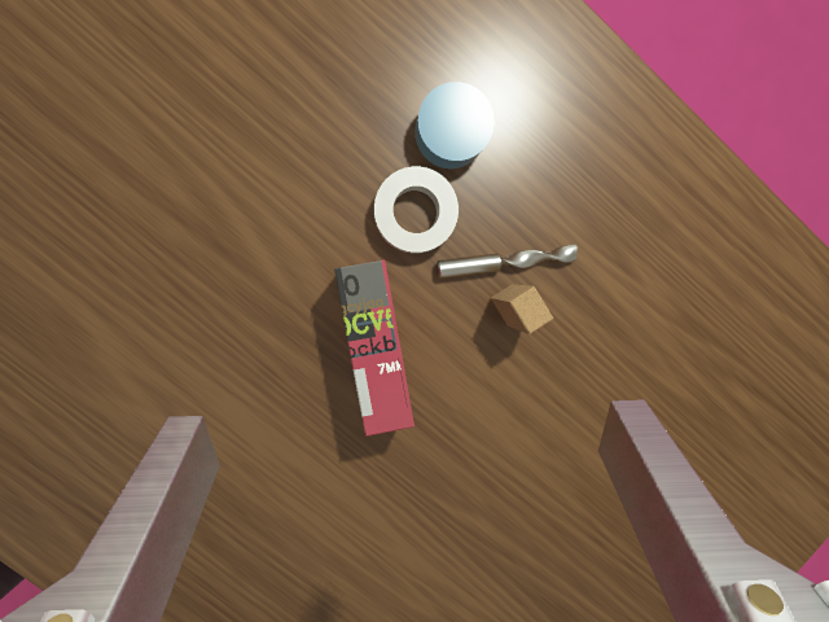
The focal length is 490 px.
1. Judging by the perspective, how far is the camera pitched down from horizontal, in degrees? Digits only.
84
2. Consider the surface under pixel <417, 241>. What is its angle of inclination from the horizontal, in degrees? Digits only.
0
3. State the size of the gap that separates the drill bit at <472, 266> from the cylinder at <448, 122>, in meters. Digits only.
0.064
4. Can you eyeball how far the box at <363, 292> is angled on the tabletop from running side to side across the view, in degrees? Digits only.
80
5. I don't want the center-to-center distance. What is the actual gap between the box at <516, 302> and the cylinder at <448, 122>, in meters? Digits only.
0.092
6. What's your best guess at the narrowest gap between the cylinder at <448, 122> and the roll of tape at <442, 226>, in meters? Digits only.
0.008
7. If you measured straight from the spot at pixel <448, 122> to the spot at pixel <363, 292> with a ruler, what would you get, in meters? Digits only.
0.127
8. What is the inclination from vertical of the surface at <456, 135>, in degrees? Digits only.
90
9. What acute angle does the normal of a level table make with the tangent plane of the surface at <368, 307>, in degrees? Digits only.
90
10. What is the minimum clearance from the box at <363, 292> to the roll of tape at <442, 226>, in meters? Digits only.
0.013
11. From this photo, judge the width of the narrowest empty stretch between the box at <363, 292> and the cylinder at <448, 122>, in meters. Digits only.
0.078
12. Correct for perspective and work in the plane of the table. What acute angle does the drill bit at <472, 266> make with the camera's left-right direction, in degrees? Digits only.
7
